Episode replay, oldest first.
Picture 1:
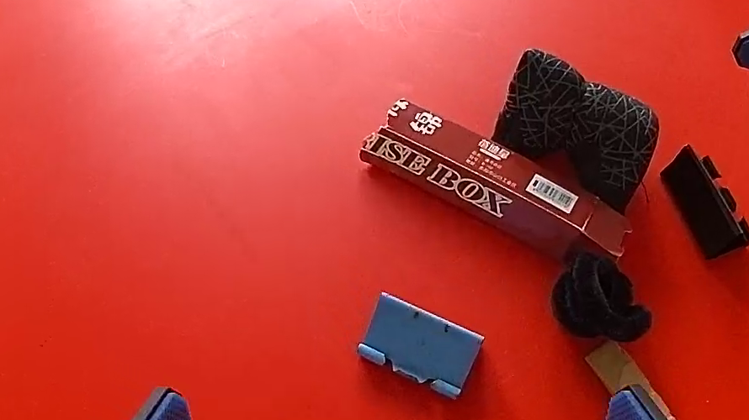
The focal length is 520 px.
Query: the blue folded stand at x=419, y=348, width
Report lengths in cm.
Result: About 2.0 centimeters
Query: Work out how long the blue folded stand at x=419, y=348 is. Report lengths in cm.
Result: About 3.2 centimeters
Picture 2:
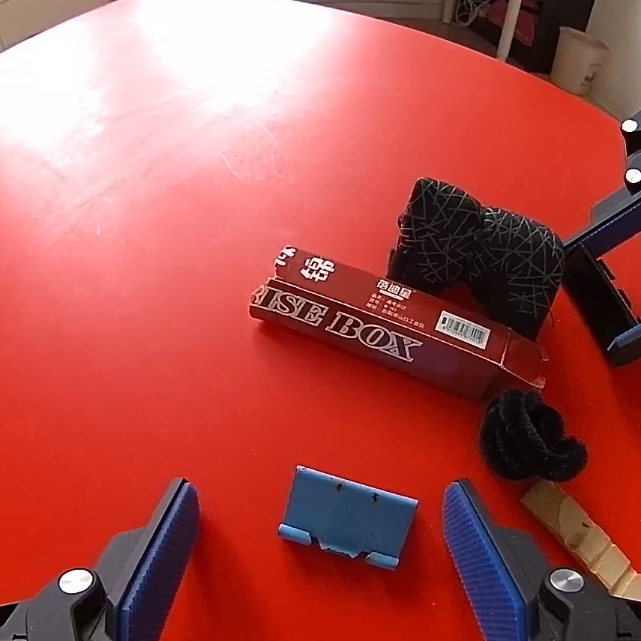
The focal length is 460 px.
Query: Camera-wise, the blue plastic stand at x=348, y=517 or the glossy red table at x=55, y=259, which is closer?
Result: The blue plastic stand
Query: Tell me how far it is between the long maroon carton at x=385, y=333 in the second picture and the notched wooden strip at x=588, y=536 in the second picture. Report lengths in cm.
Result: About 8.7 centimeters
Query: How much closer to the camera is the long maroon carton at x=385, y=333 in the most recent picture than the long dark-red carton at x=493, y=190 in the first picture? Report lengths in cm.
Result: 2.7 centimeters
